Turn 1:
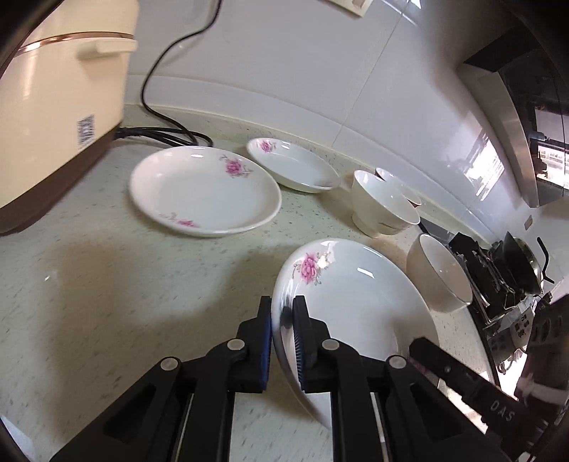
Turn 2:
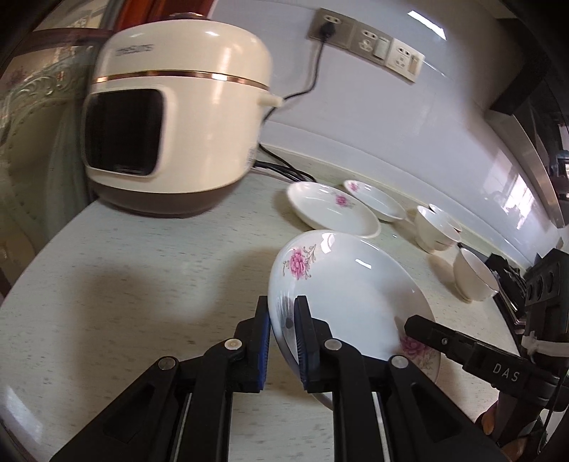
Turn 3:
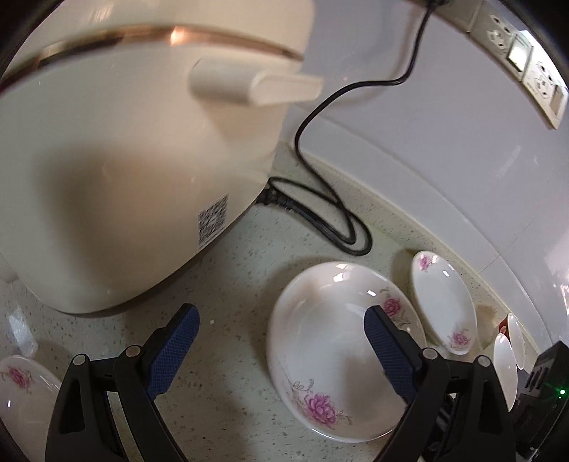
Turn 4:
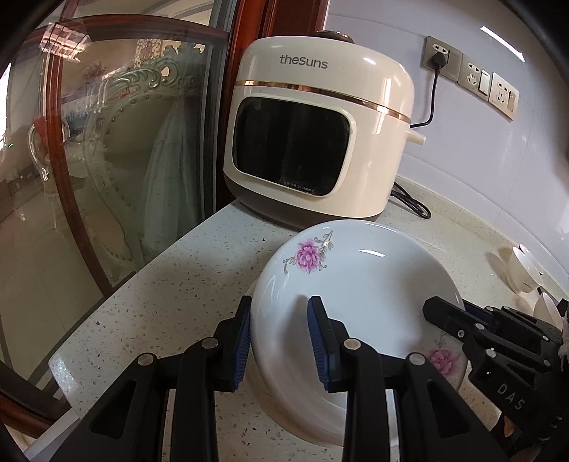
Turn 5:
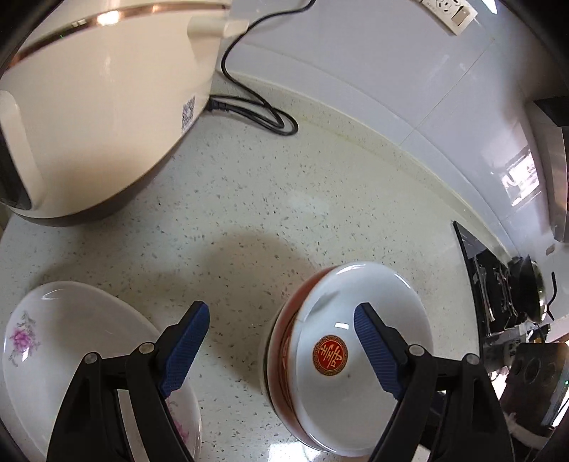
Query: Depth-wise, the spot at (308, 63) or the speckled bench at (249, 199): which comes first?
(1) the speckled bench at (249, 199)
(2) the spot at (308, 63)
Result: 1
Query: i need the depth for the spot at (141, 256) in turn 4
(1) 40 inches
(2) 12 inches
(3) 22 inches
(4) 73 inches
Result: 3
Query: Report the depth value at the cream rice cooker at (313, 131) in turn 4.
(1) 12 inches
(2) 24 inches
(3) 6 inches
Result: 3
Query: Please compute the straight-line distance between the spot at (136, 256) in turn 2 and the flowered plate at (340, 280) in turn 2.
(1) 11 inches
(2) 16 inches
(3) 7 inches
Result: 3
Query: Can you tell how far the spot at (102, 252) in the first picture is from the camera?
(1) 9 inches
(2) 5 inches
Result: 2
